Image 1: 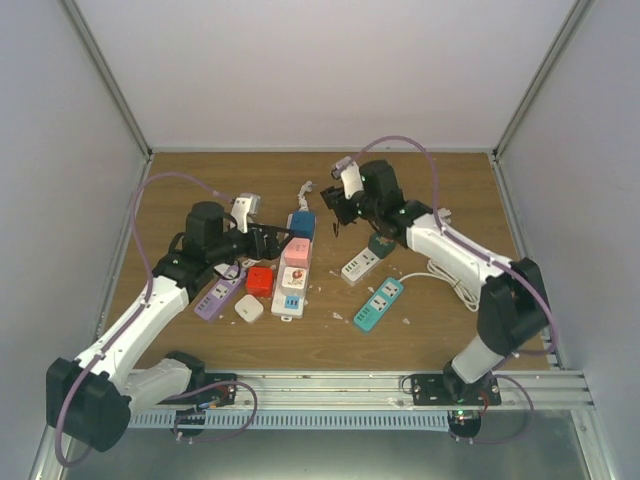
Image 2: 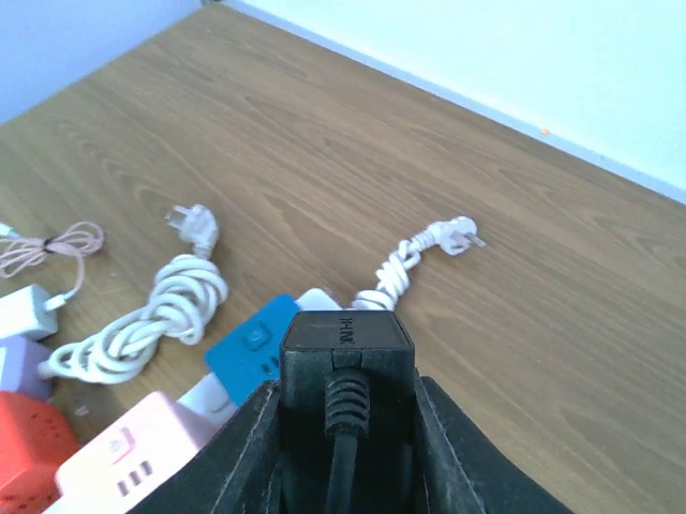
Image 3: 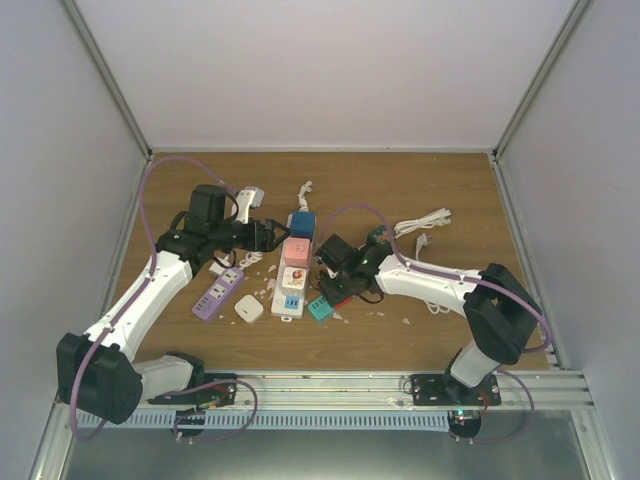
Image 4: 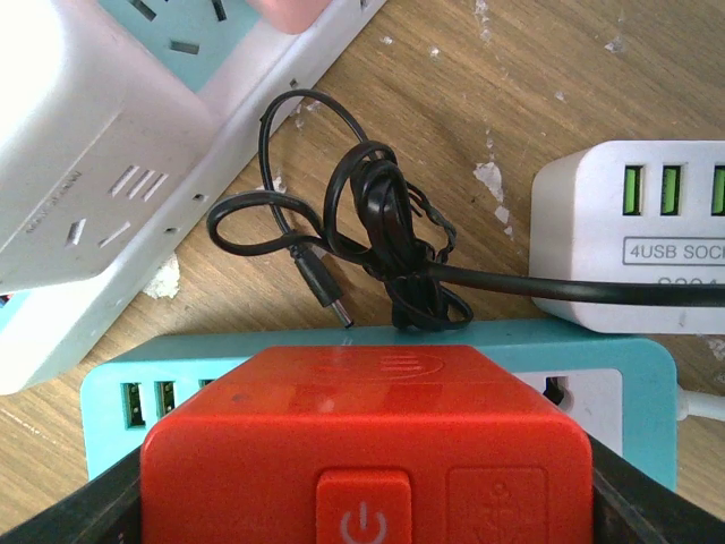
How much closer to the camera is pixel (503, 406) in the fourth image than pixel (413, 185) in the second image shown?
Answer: 33.4 cm
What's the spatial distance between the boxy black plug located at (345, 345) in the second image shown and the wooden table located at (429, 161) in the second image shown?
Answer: 35.5 cm
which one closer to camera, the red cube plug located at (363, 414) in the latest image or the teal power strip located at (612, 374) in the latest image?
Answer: The red cube plug
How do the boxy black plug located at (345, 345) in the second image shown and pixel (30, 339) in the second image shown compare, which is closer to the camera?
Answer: The boxy black plug located at (345, 345) in the second image shown
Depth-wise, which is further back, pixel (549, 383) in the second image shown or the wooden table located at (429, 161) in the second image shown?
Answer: The wooden table located at (429, 161) in the second image shown
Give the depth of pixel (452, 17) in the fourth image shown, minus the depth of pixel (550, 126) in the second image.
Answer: -28.9 cm
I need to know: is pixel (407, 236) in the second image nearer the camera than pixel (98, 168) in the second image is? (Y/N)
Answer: Y
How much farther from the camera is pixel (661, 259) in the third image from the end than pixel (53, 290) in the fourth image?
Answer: 21.8 cm
